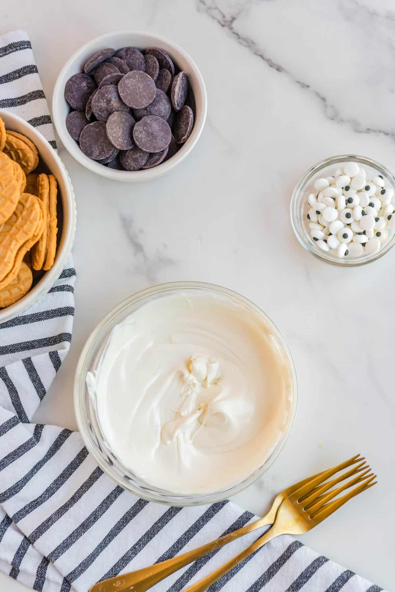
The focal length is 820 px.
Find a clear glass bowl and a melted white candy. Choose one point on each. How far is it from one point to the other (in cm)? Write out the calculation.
Clear glass bowl: pixel (90, 402), depth ≈ 61.2 cm
Melted white candy: pixel (193, 392), depth ≈ 60.6 cm
Gap across the image ≈ 7.7 cm
Depth gap = 61.2 − 60.6 = 0.6 cm
Total distance = √(gap across the image² + depth gap²) = √(7.7² + 0.6²) = 7.7 cm
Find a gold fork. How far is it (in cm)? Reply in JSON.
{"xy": [298, 517], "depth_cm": 60.5}
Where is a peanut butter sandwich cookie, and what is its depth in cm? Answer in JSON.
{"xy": [52, 224], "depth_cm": 55.9}
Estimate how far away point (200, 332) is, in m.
0.619
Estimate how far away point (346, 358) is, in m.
0.633
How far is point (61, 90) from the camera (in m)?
0.604
